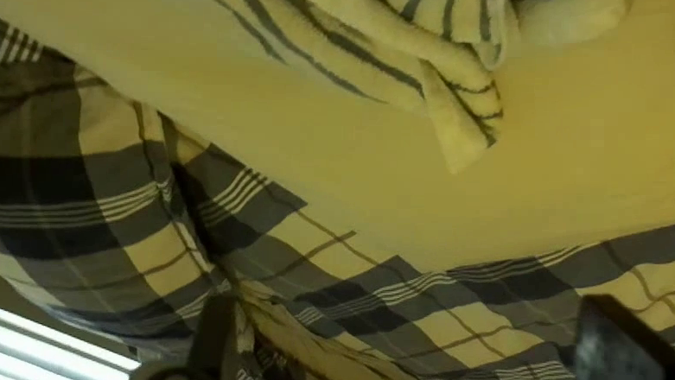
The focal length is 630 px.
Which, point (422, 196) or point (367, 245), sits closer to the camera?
point (422, 196)

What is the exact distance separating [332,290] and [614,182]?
514 millimetres

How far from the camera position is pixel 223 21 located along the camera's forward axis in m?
0.41

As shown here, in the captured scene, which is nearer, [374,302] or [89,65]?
[89,65]

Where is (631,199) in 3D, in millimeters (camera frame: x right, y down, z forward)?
(228, 8, 515)

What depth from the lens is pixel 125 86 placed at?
0.55 m

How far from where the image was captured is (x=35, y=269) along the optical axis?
0.82 metres

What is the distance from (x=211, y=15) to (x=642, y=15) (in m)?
0.25

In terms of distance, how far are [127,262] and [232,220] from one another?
0.15 m

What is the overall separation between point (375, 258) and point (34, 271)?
0.46 meters

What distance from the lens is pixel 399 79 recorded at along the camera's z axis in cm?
42.0

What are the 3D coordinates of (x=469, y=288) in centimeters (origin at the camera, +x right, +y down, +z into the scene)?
(17.0, 12.9, 82.9)

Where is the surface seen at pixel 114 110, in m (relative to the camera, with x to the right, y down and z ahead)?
(-0.247, -0.087, 0.691)

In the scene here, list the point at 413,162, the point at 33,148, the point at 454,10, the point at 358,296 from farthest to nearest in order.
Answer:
the point at 358,296 → the point at 33,148 → the point at 413,162 → the point at 454,10

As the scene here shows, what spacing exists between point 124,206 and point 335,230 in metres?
0.26

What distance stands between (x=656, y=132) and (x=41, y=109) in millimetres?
594

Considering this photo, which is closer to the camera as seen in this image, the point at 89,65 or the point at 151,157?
the point at 89,65

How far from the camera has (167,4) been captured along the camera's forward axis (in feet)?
1.42

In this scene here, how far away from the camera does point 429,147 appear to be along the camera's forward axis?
1.640 ft

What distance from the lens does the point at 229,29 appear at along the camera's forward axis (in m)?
0.42

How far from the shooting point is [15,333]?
4.836 ft

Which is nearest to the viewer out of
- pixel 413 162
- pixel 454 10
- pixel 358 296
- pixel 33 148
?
pixel 454 10

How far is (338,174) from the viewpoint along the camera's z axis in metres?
0.57
